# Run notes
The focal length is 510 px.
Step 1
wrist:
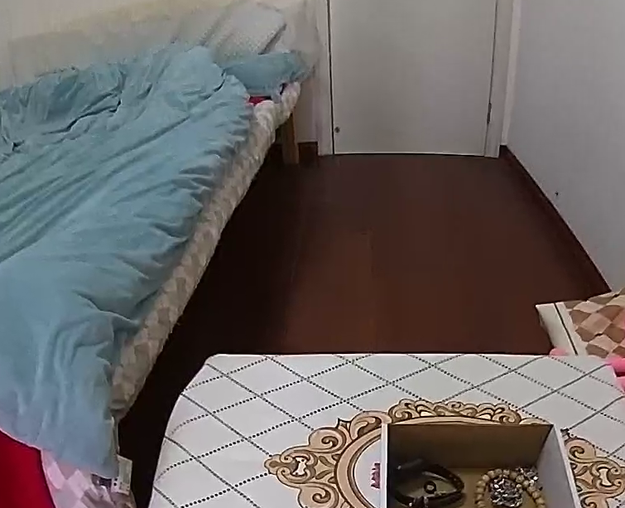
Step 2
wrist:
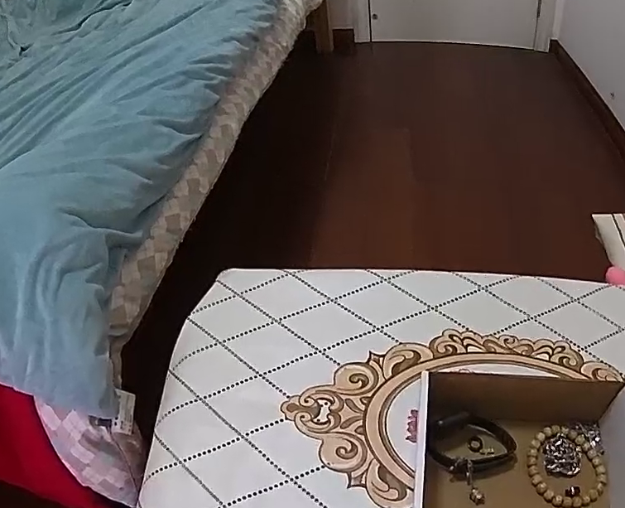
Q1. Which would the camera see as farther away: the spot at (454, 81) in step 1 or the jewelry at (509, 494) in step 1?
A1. The spot at (454, 81) in step 1 is deeper.

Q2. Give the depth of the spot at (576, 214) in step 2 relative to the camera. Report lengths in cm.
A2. 130 centimeters from the camera.

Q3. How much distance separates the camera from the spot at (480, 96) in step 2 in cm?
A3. About 184 centimeters.

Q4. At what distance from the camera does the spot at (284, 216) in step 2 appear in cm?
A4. 138 centimeters or so.

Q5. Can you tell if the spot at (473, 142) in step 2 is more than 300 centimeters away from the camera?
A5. no

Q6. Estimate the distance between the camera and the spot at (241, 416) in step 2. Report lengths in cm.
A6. Looks like 45 centimeters.

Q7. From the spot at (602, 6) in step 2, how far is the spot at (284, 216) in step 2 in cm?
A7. Just about 145 centimeters.

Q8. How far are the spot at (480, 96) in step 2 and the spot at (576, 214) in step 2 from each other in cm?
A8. Just about 74 centimeters.

